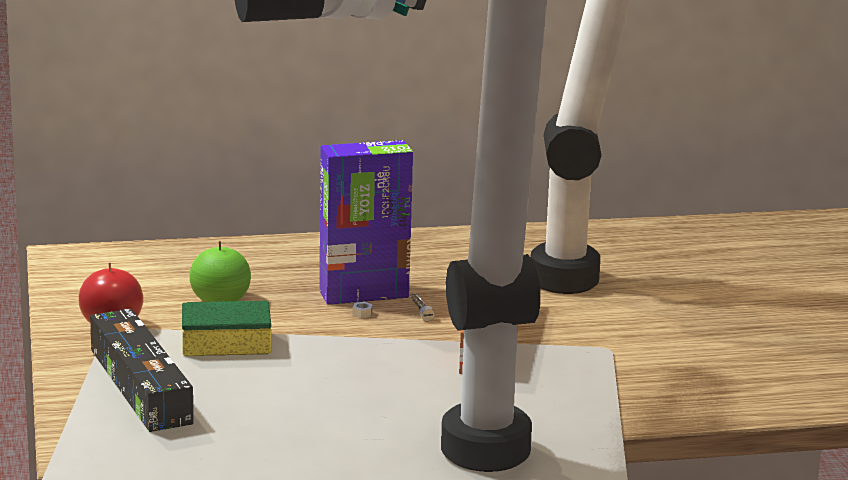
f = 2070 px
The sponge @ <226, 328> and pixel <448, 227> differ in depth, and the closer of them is the sponge @ <226, 328>.
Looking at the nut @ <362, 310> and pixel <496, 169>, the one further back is the nut @ <362, 310>.
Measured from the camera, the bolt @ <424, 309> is 2.15 m away.
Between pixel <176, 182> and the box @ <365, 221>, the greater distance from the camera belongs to pixel <176, 182>.
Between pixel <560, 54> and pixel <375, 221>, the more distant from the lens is pixel <560, 54>.
